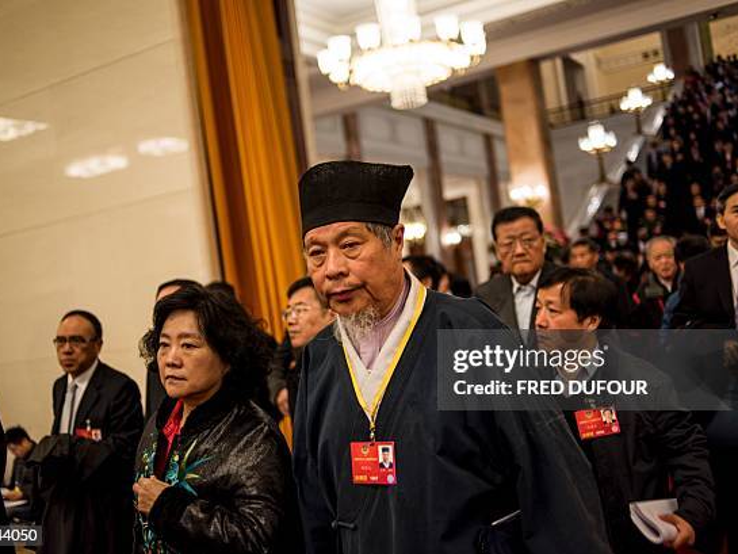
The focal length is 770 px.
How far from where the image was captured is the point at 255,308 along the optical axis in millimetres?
4721

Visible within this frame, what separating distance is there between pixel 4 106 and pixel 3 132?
15 cm

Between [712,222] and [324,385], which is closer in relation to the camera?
[324,385]

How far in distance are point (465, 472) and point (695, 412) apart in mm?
1431

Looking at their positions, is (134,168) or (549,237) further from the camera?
(549,237)

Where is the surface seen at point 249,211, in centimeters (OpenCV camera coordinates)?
(-72, -39, 464)

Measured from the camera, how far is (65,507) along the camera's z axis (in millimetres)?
2802

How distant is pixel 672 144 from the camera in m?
4.44

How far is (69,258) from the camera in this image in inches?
188

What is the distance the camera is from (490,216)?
17.3 metres

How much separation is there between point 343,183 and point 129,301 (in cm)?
343

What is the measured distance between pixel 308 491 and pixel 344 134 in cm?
1146

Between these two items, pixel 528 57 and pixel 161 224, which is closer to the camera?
pixel 161 224

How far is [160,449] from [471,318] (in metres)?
0.96

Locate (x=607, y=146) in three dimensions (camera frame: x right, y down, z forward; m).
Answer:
(2.86, -1.56, 9.28)

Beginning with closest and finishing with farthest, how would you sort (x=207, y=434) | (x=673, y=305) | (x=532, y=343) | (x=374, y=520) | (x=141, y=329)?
1. (x=374, y=520)
2. (x=207, y=434)
3. (x=532, y=343)
4. (x=673, y=305)
5. (x=141, y=329)

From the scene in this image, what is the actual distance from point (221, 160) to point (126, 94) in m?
0.69

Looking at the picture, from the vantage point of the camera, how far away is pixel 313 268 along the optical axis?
60.6 inches

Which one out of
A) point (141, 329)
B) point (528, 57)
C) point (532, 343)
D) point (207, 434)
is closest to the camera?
point (207, 434)

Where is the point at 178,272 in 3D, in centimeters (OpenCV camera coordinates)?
(-113, -2, 457)

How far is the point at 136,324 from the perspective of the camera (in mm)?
4602

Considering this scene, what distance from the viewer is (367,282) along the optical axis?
1502 mm

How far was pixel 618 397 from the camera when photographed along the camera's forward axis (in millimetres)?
2048
